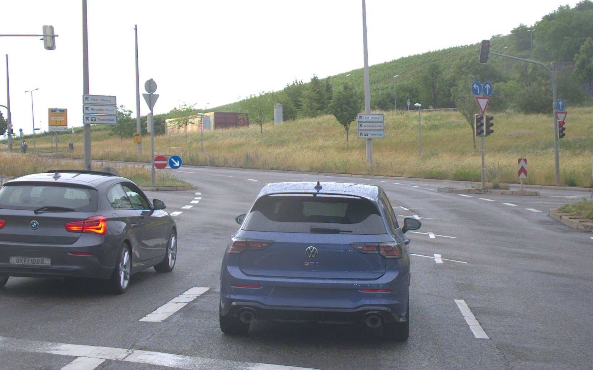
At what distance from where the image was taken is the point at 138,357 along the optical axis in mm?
8662

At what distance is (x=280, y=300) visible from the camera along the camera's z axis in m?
8.95

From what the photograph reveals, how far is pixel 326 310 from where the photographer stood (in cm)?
889

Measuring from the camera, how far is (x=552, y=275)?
1603cm

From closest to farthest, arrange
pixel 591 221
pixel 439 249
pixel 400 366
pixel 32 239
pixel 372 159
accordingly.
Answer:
pixel 400 366
pixel 32 239
pixel 439 249
pixel 591 221
pixel 372 159

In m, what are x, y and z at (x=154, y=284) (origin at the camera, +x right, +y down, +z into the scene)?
(-1.83, 1.35, 13.85)

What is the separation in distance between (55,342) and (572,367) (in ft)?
14.6

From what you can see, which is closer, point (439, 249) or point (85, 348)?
point (85, 348)

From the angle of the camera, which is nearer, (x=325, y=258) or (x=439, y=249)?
(x=325, y=258)

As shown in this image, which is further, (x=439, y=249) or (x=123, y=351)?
(x=439, y=249)

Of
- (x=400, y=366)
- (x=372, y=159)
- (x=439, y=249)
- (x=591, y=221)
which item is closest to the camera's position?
(x=400, y=366)

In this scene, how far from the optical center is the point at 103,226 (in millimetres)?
11982

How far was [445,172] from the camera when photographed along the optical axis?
56.7m

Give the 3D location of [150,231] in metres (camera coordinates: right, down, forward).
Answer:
(-1.84, 0.64, 13.54)

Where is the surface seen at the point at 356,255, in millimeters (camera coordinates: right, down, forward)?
(524, 619, 8911)

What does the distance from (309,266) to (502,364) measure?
72.1 inches

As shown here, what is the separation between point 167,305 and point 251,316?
10.8 feet

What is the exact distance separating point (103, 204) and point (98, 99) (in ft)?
146

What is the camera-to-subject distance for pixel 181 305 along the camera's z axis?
39.3 feet

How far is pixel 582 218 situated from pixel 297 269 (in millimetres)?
18022

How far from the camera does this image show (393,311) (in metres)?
8.83

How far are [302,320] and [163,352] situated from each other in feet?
4.02

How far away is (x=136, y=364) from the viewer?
842 centimetres
